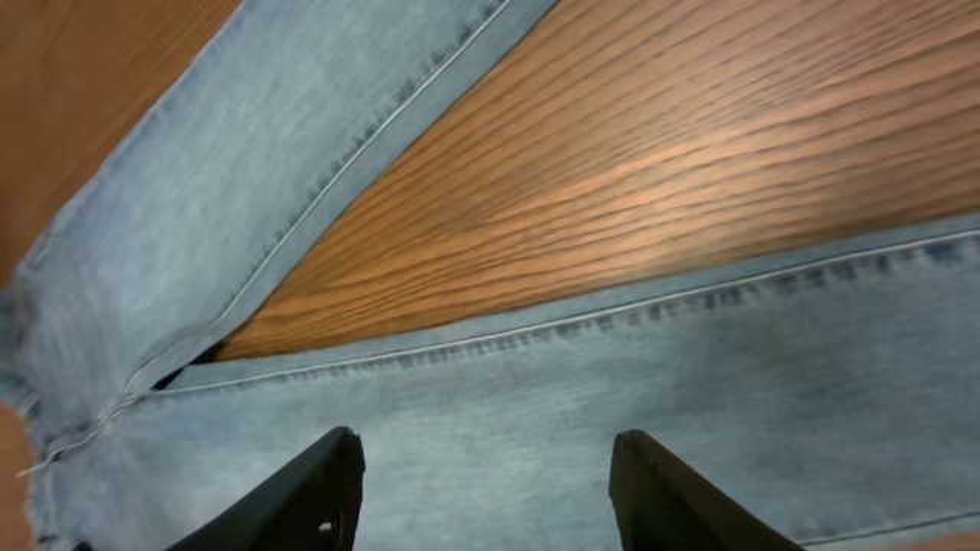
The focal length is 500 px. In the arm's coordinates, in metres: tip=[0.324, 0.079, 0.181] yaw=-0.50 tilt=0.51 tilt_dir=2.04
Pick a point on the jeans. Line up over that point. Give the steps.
Jeans: at (787, 360)
Spot straight below the gripper: (638, 293)
Offset right in the image ~ 0.072 m
Offset up in the image ~ -0.027 m
Image right, in the arm's axes = (cos(yaw), sin(yaw)) = (cos(-0.50), sin(-0.50)) = (0.878, -0.479)
Image up, in the arm's axes = (-sin(yaw), cos(yaw)) = (0.479, 0.878)
Move = offset right * image right + offset up * image up = 0.072 * (0.878, -0.479) + (-0.027) * (0.479, 0.878) = (0.050, -0.058) m
New position = tip + move = (0.324, 0.079) + (0.050, -0.058) = (0.374, 0.021) m
Length of the move = sqrt(0.050**2 + (-0.058)**2) = 0.077 m
Lined up before moving (within 0.02 m)? 0.077 >= 0.02, so no
